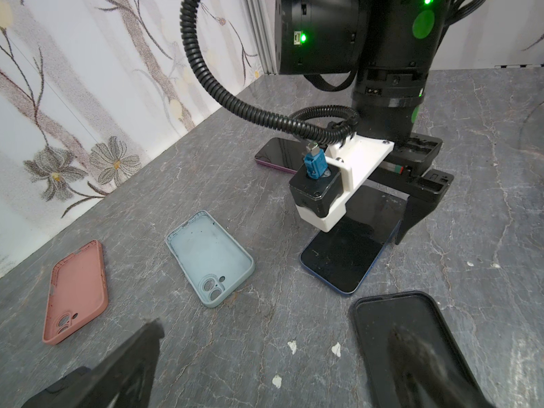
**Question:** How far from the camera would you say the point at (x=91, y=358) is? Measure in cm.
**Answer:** About 26.4 centimetres

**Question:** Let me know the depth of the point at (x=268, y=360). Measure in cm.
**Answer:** About 21.8 centimetres

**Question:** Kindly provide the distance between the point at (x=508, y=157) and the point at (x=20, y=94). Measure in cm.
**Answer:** About 78.0 centimetres

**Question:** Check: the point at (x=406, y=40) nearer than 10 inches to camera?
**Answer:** Yep

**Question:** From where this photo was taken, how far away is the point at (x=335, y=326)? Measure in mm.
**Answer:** About 223 millimetres

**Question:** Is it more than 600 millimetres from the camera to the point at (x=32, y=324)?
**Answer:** Nope

